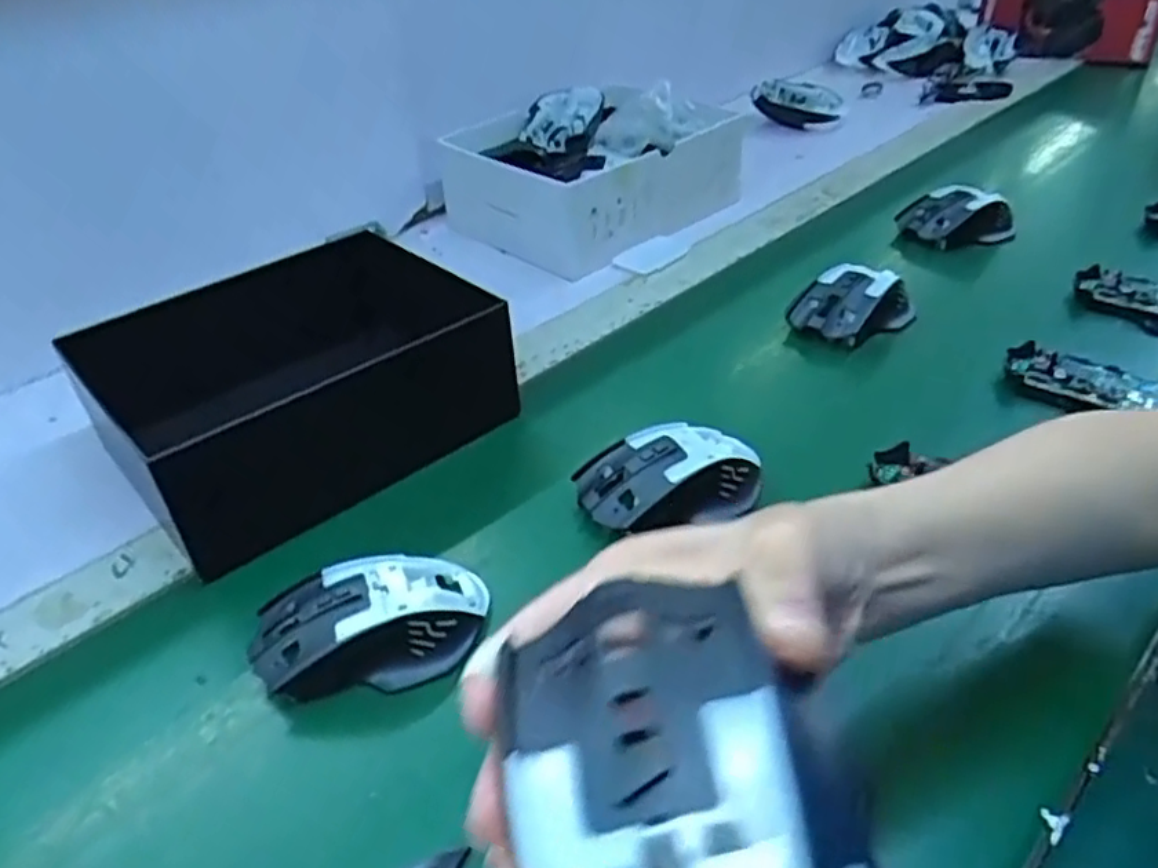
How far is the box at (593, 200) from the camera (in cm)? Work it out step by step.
Edges: (443, 202), (741, 182)
Actual span ≈ 29.7 cm
Span in pixels = sqrt((741 - 443)^2 + (202 - 182)^2) = 299 px
Focal length ≈ 830 px
Distance = focal length * actual span / span in pixels = 830 * 29.7 / 299 = 82.4 cm
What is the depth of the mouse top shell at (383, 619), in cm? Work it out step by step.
Edges: (251, 639), (487, 619)
Actual span ≈ 12.0 cm
Span in pixels = sqrt((487 - 251)^2 + (639 - 619)^2) = 237 px
Distance = focal length * actual span / span in pixels = 830 * 12.0 / 237 = 42.0 cm
